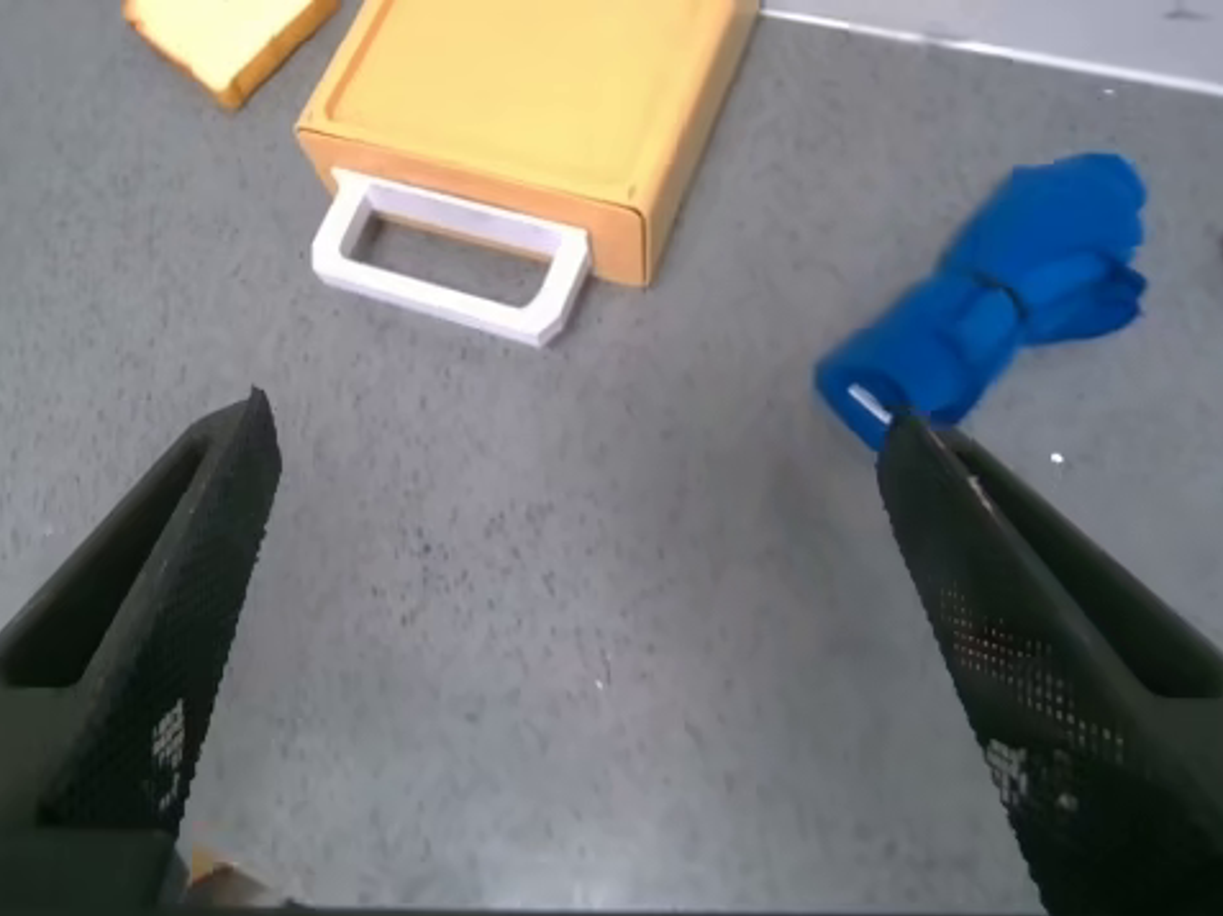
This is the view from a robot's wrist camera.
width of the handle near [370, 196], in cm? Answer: 6.3 cm.
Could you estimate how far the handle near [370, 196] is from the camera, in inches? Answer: 18.2 in.
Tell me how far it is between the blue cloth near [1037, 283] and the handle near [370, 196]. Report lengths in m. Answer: 0.336 m.
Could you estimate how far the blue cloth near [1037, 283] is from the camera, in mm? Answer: 378 mm.
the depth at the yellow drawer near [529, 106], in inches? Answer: 16.6 in.
